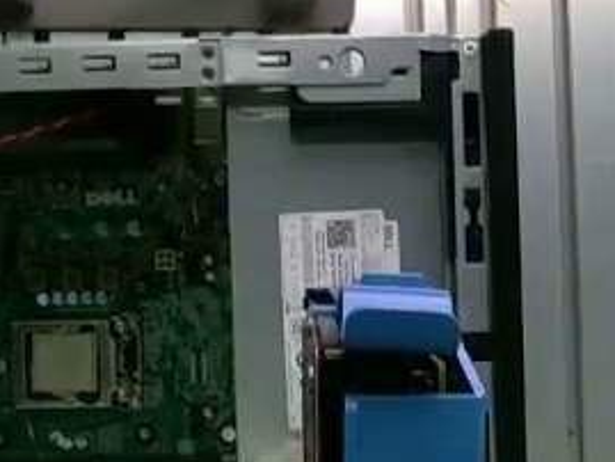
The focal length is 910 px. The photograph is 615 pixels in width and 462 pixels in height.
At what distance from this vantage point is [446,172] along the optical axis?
0.323 metres

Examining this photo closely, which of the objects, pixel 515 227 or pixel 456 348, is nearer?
pixel 456 348

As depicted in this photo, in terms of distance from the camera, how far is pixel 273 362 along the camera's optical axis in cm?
32.4

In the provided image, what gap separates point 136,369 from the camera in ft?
1.509

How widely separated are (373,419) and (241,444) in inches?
8.23

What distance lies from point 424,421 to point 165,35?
0.390m

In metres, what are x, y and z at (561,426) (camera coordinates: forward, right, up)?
(0.483, 0.137, -0.106)

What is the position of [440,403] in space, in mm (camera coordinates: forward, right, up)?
(123, 18, -24)

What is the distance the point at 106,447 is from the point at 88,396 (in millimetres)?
28

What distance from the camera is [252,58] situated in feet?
1.021

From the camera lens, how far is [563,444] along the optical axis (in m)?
0.483

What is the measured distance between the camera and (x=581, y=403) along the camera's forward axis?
48.3 centimetres

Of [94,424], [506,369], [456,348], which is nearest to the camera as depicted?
[456,348]

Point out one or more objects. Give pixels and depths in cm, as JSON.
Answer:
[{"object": "disk", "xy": [408, 451], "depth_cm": 12.3}, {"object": "power supply", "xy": [316, 259], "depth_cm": 32.5}]

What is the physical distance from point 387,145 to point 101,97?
0.339 feet

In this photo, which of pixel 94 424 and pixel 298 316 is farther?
pixel 94 424

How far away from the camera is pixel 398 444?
0.123m

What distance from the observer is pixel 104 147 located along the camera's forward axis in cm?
32.4
